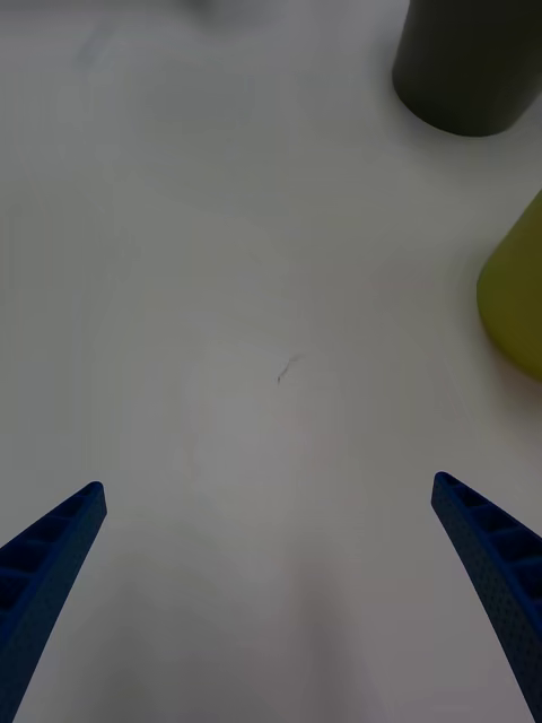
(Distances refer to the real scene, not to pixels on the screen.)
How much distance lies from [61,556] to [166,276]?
0.943 ft

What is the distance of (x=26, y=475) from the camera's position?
303mm

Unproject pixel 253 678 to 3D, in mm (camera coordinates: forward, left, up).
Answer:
(274, 8, -196)

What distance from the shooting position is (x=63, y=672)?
0.26m

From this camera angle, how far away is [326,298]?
15.36 inches

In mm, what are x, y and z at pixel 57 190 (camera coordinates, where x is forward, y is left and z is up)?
(397, 189, 157)

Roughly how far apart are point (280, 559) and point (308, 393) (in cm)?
12.4

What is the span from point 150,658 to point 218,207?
35.7cm

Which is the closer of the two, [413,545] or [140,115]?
[413,545]

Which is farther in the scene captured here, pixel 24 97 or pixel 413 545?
pixel 24 97

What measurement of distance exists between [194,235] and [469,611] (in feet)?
1.20

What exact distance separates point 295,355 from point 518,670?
0.890ft

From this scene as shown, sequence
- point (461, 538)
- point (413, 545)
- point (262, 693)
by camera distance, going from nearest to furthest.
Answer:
1. point (461, 538)
2. point (262, 693)
3. point (413, 545)

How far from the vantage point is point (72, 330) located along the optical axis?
1.150 feet

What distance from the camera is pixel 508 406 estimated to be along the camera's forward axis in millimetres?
374

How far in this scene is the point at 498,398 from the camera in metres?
0.38

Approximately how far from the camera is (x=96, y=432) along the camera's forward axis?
1.055ft

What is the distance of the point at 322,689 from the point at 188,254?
0.34m

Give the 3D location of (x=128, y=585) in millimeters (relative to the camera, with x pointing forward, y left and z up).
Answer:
(285, 90, -143)

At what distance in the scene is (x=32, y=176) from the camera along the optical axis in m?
0.40

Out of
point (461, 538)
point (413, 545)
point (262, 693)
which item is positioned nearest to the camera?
point (461, 538)

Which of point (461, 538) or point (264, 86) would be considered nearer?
point (461, 538)

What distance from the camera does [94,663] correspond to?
26.7cm
